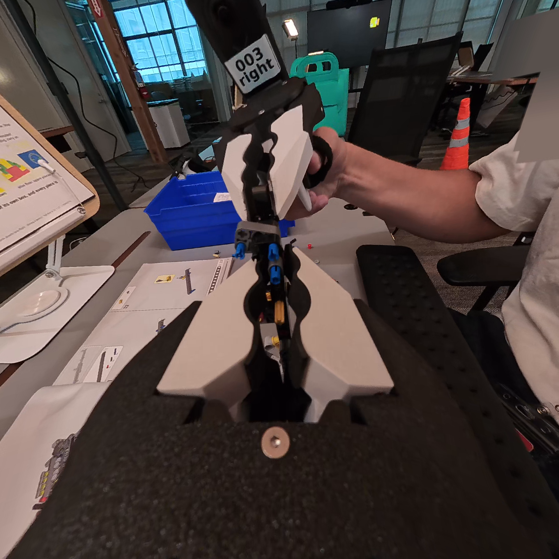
the long lego assembly at (273, 284) range from camera:
4.6 inches
further back: pixel (368, 385) or pixel (212, 217):
Pixel (212, 217)
pixel (466, 70) depth from viewpoint:
132.2 inches
pixel (140, 93) depth beyond pixel (291, 114):
130.1 inches
